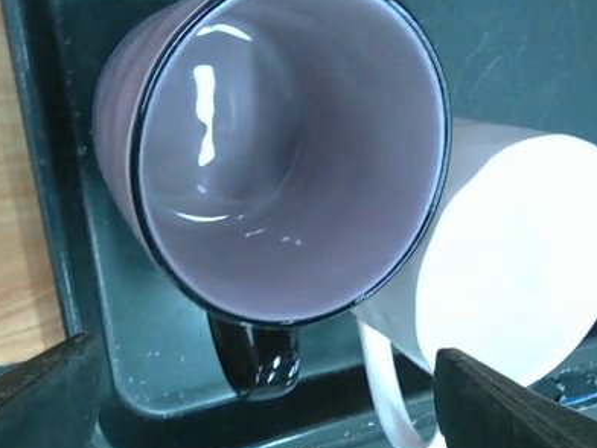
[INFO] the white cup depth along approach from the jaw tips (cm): 3.9
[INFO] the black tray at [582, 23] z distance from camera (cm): 27.4
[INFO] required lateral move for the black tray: right
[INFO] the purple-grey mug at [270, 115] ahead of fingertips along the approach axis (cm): 11.1
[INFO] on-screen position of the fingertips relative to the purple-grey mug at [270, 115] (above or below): below
